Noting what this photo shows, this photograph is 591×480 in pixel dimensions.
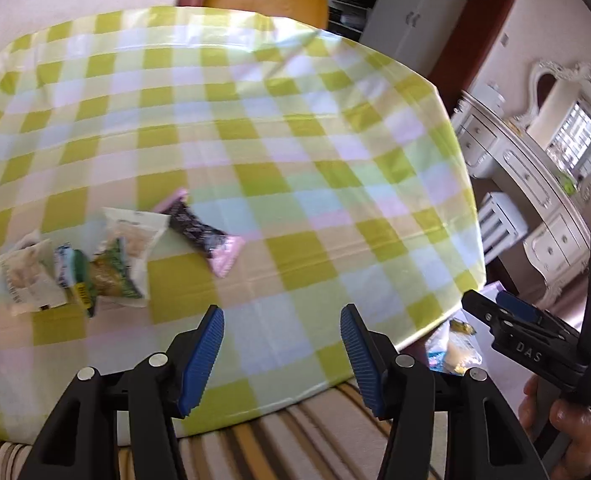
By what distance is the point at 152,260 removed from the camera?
0.192 m

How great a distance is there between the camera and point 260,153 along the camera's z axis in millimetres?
322

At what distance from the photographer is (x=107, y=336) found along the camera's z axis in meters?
0.143

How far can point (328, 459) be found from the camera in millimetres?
113

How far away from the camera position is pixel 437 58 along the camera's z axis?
49.73 inches

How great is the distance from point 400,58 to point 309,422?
2.216m

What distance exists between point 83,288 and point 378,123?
0.458m

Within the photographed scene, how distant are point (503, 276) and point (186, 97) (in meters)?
2.017

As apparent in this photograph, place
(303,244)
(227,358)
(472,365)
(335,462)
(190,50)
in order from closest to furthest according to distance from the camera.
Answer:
(335,462) → (227,358) → (303,244) → (472,365) → (190,50)

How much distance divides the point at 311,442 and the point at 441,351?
29.8cm

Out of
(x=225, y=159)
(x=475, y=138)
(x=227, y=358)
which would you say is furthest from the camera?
(x=475, y=138)

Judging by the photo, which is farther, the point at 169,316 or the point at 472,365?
the point at 472,365

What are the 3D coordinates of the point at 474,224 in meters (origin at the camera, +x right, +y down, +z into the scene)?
(0.283, -0.027, 0.338)

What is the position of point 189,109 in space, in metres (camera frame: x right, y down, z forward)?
(-0.161, -0.203, 0.339)

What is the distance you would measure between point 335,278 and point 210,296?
0.115m

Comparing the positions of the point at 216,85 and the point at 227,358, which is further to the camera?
the point at 216,85

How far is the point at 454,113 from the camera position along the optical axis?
3.926 feet

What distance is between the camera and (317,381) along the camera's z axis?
177 mm

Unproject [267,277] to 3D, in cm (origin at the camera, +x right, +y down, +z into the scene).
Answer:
(-2.4, 3.2, 21.8)

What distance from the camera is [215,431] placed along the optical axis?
0.445 ft

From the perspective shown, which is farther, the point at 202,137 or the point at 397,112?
the point at 397,112

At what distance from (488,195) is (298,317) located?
123.7cm

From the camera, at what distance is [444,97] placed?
122.7 cm
